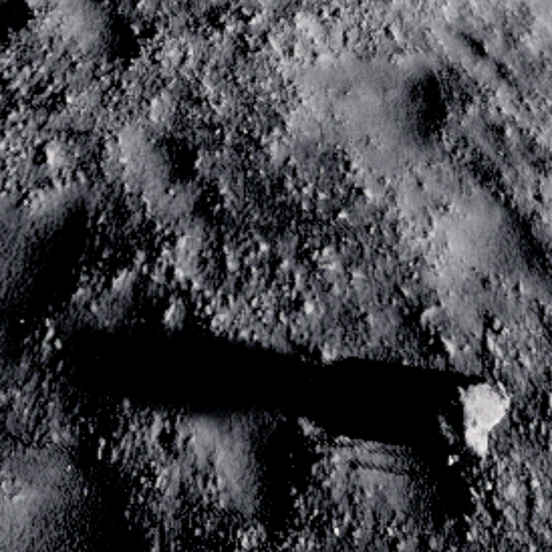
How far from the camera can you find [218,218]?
5.00 metres

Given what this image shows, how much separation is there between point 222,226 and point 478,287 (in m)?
2.08

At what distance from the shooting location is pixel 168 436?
13.7 ft

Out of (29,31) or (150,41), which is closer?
(29,31)

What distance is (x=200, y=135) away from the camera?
528cm

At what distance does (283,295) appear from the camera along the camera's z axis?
4919 mm

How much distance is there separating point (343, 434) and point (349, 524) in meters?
0.51

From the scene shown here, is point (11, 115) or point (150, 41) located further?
point (150, 41)

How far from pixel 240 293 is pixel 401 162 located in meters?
2.14

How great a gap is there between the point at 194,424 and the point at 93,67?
300 centimetres

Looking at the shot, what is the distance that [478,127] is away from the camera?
262 inches

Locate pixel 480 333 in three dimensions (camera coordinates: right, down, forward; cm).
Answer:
(145, 36, 534)

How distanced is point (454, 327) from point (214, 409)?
1.98 m

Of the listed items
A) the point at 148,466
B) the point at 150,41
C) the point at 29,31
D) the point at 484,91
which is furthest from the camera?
the point at 484,91

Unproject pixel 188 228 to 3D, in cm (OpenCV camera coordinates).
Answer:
(-68, -37, 486)

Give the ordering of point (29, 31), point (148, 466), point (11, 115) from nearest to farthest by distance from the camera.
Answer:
point (148, 466), point (11, 115), point (29, 31)

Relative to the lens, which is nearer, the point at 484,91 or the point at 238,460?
the point at 238,460

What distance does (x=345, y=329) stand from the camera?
4969mm

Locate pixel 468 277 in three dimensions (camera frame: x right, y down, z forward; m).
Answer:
(1.46, -0.05, 5.58)

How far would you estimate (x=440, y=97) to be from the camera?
264 inches

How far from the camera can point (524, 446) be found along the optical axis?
5037mm

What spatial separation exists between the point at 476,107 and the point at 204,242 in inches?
139

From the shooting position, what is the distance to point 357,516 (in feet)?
14.6
